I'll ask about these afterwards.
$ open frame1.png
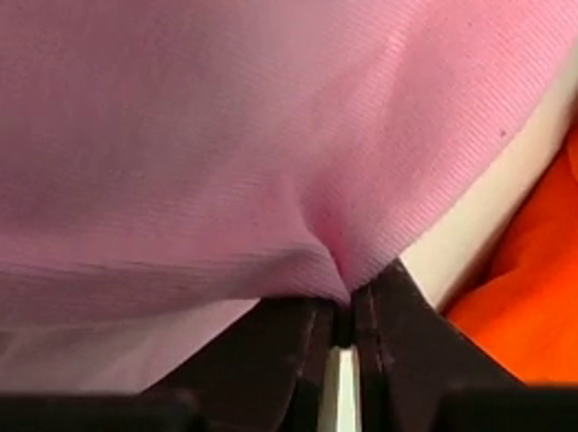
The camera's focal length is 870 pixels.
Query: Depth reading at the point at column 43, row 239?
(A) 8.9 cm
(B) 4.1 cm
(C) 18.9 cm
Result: (A) 8.9 cm
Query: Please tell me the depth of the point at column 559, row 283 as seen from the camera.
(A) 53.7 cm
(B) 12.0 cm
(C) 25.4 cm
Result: (C) 25.4 cm
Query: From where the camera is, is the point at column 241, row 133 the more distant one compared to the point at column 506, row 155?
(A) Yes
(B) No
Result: (B) No
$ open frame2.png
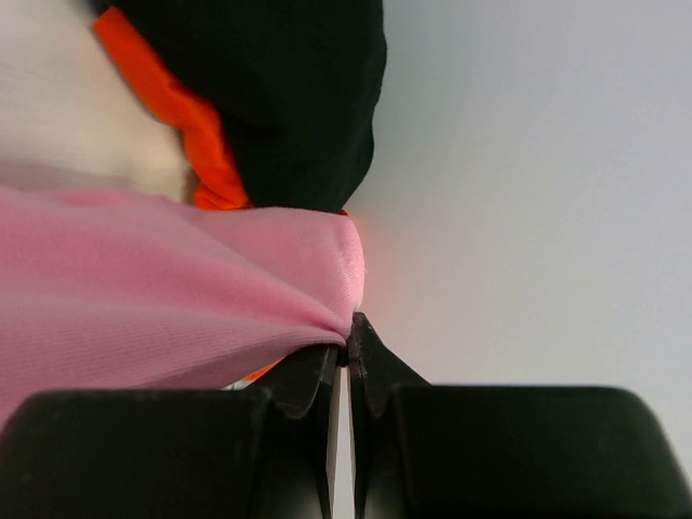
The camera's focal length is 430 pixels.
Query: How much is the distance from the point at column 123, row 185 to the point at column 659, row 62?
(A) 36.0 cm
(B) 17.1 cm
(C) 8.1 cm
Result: (A) 36.0 cm
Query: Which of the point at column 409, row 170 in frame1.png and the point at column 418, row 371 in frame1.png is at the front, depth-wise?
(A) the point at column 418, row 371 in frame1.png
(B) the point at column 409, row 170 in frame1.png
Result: (A) the point at column 418, row 371 in frame1.png
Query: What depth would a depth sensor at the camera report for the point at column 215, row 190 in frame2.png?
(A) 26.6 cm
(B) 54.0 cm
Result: (A) 26.6 cm
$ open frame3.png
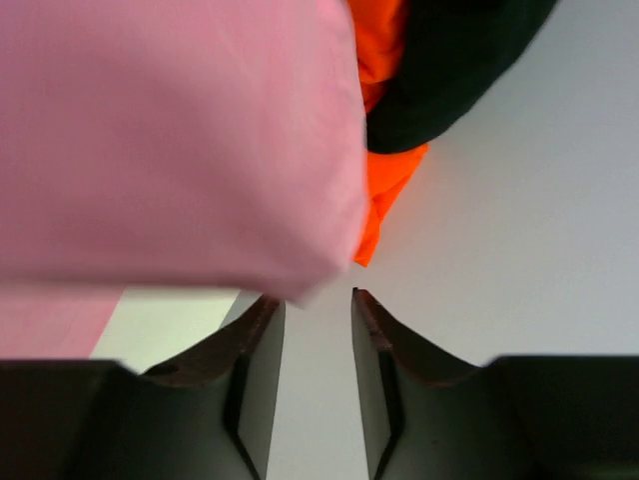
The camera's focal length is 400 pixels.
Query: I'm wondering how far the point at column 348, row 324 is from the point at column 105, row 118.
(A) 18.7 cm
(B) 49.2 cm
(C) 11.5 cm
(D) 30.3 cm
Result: (D) 30.3 cm
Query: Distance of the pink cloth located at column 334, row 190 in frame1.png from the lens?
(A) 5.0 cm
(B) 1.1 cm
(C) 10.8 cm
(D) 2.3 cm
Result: (C) 10.8 cm
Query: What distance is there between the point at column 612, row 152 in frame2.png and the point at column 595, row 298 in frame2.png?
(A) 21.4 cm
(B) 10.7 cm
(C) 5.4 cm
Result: (B) 10.7 cm
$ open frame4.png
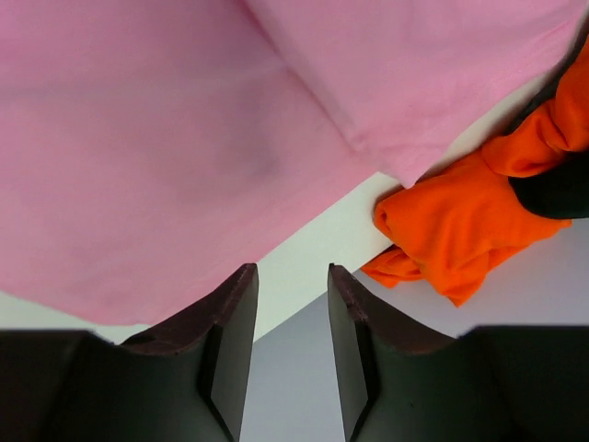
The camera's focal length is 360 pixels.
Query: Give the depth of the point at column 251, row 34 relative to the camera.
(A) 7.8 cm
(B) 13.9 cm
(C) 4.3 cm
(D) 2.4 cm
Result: (B) 13.9 cm
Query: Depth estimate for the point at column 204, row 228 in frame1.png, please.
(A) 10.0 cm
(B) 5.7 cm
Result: (A) 10.0 cm
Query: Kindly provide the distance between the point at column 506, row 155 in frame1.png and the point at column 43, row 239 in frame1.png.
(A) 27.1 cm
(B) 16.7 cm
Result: (B) 16.7 cm
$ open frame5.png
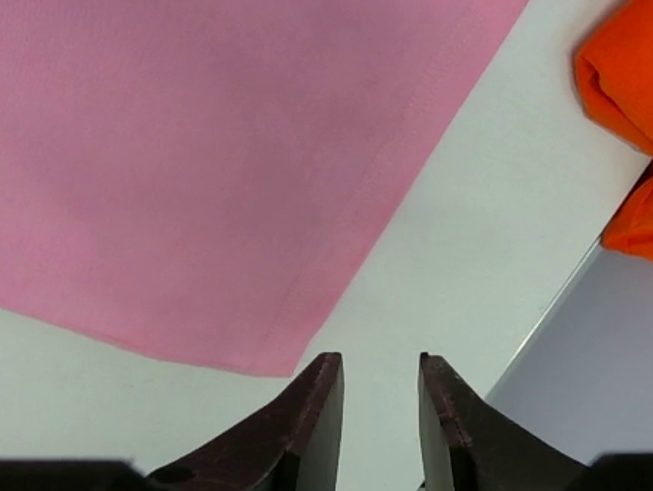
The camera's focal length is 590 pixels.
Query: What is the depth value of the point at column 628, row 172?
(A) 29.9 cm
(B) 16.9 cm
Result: (A) 29.9 cm
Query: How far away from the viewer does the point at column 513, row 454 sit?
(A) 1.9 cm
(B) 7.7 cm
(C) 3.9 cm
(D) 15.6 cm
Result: (B) 7.7 cm
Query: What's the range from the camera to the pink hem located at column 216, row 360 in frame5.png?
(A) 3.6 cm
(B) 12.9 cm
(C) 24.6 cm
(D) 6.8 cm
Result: (C) 24.6 cm
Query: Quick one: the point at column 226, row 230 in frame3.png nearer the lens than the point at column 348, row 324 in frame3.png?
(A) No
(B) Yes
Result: (B) Yes
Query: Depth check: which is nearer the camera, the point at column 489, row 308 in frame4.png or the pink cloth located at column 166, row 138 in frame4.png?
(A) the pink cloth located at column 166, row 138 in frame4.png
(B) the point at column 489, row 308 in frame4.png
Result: (A) the pink cloth located at column 166, row 138 in frame4.png
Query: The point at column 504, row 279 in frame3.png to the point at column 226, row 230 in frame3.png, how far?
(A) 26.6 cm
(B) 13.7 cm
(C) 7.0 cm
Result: (A) 26.6 cm
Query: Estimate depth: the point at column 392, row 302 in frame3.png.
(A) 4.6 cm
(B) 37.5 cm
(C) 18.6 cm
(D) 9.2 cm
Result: (B) 37.5 cm
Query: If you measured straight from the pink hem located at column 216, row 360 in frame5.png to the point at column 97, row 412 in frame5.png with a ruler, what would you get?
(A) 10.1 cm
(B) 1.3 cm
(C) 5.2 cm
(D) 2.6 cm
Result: (C) 5.2 cm
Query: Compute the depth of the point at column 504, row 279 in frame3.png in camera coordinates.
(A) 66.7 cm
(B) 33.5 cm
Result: (B) 33.5 cm
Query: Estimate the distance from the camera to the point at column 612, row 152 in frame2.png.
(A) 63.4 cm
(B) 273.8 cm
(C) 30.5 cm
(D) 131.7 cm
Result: (C) 30.5 cm
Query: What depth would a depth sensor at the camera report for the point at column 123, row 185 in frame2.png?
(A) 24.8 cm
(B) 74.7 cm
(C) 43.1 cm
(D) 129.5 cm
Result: (A) 24.8 cm
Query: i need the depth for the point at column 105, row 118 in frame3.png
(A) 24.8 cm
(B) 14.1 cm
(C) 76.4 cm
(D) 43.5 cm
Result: (B) 14.1 cm
